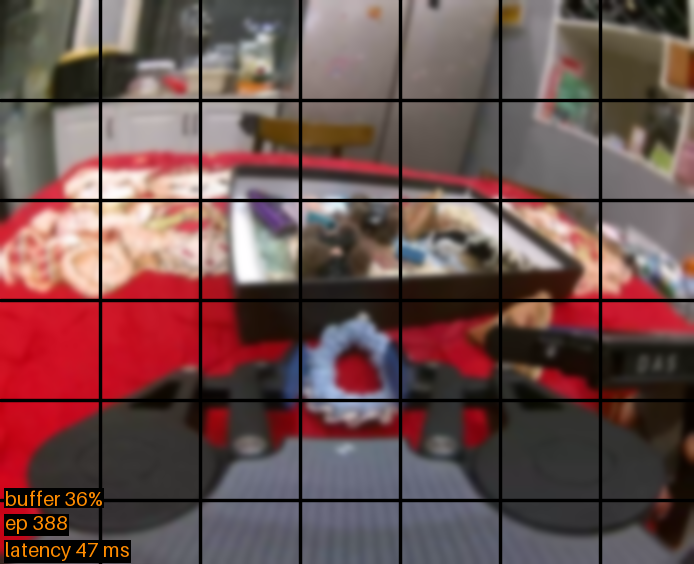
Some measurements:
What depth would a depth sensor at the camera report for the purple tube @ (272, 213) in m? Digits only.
0.281
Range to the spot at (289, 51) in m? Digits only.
1.239
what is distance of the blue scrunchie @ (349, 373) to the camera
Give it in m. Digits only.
0.167
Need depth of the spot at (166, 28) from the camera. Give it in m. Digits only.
1.358
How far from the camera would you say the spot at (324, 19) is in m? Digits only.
1.005
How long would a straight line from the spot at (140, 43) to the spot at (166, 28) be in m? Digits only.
0.196
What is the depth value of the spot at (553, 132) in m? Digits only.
1.053
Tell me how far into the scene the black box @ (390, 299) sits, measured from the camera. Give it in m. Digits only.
0.185
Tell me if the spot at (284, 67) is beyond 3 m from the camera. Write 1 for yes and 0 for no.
0
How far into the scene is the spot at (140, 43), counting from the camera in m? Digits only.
1.343
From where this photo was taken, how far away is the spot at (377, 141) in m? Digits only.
1.378
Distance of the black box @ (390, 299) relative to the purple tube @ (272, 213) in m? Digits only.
0.149
